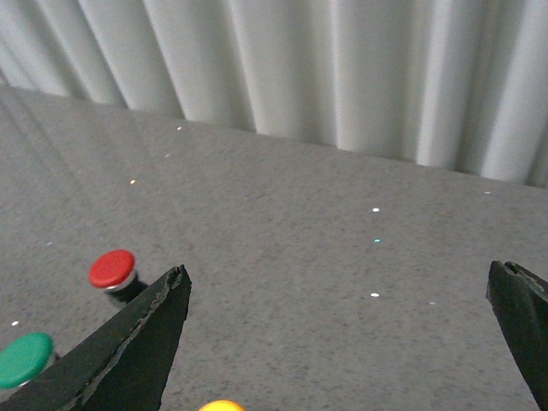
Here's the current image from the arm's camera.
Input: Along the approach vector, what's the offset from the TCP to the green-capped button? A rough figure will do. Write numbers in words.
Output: nine centimetres
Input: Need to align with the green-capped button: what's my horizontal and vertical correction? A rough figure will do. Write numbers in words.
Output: left: twenty centimetres and down: sixteen centimetres
